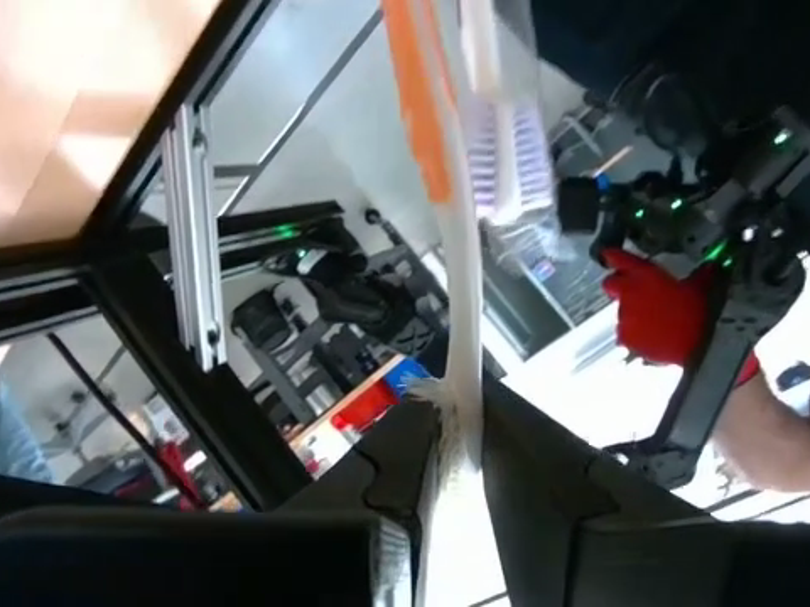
If I wanted my jaws lined up with the white-and-orange toothbrush at (441, 201), how far would I slide sideways? Answer in centimeters. Return JSON. Positive means right.
Answer:
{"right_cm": -0.4}
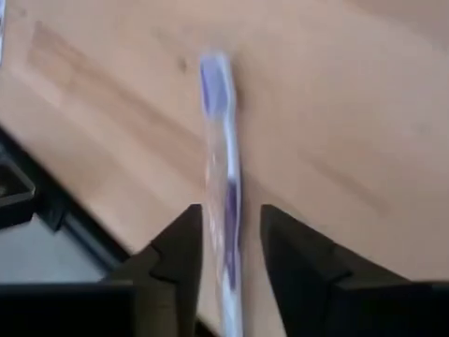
If I wanted my jaws lined up with the purple-and-white toothbrush at (217, 112), how far would I slide sideways? Answer in centimeters. Return JSON. Count right as positive.
Answer:
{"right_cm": -0.5}
